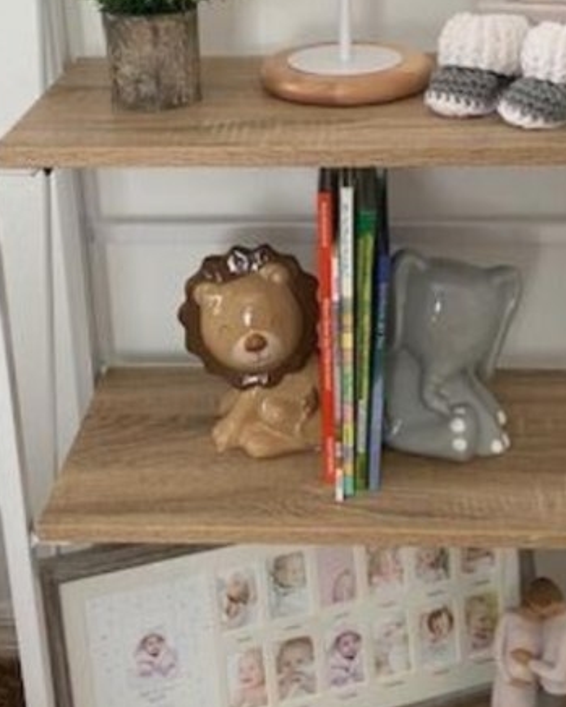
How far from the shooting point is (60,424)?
163cm

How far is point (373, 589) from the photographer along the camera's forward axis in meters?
1.46

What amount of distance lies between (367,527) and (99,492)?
0.26 m

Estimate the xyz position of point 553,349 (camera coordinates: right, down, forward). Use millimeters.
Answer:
(316, -5, 1547)

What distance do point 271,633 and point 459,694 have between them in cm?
24

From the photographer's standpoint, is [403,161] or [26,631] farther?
[26,631]

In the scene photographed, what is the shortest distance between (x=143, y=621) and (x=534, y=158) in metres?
0.67

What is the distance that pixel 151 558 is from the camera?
1399 mm

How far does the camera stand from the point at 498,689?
1.43 meters

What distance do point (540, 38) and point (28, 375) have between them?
800 millimetres

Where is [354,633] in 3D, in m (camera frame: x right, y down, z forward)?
(0.08, 0.30, 1.48)

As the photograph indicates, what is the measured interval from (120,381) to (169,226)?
0.18 metres

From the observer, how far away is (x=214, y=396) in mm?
1439

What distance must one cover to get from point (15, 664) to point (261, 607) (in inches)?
19.3

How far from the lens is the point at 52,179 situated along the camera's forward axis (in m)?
1.44

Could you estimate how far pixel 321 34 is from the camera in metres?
1.40

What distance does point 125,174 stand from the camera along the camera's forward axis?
1489 mm

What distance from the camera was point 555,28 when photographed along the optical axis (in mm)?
1085

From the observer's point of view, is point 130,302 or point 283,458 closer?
point 283,458

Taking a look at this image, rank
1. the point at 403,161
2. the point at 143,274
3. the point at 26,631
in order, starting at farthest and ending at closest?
the point at 143,274, the point at 26,631, the point at 403,161

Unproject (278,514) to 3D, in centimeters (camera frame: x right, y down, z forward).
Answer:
(0, 15, 123)

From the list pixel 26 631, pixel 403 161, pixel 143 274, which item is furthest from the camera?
pixel 143 274

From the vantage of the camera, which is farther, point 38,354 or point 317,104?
point 38,354
